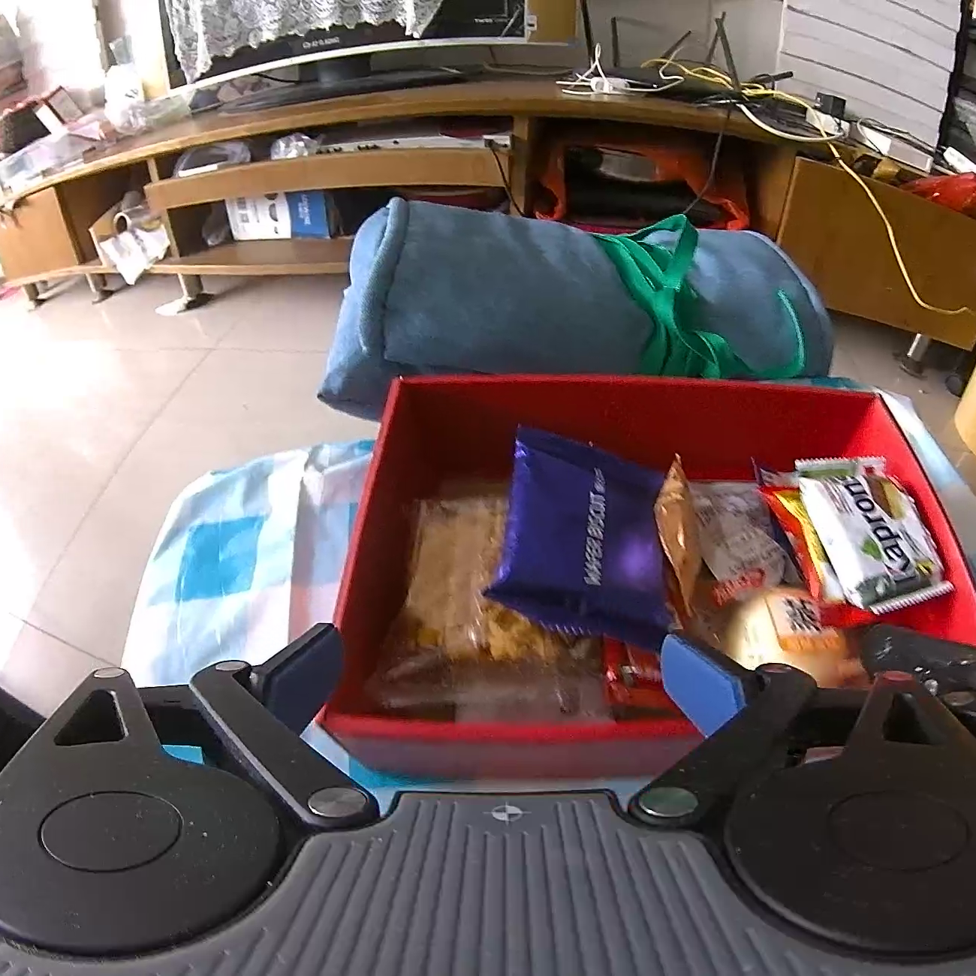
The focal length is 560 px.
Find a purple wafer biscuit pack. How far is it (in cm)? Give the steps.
Location: (583, 541)
Endpoints: (506, 522), (663, 554)
Apparent span = √((663 - 506)² + (554 - 522)²) = 160 px
Real span ≈ 6.8 cm
Depth = focal length · real span / apparent span = 560 · 6.8 / 160 = 23.8 cm
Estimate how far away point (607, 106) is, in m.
0.633
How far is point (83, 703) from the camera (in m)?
0.070
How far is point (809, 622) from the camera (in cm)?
21.4
